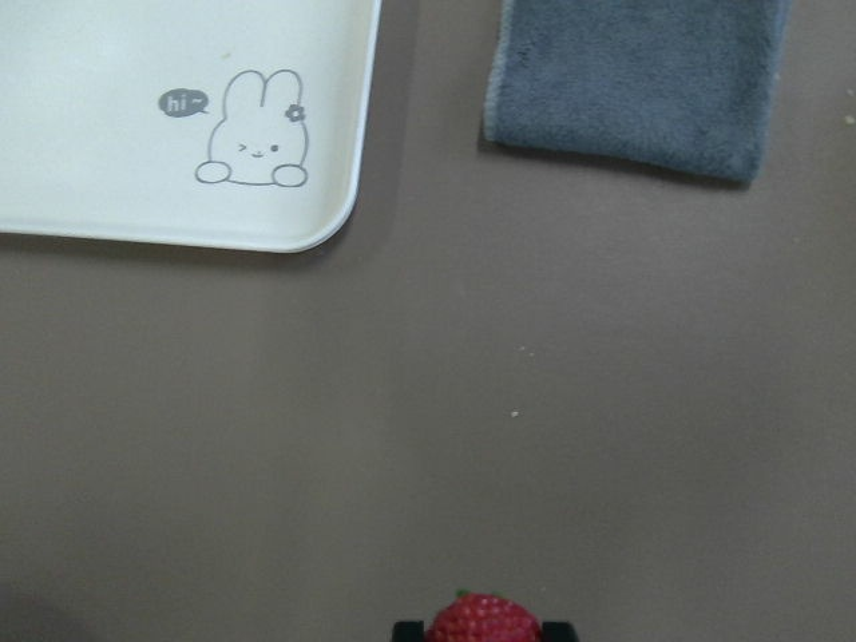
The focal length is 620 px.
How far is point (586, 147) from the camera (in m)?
0.28
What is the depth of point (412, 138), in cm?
30.4
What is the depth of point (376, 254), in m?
0.30
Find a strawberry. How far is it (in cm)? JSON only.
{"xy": [476, 615], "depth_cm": 15.4}
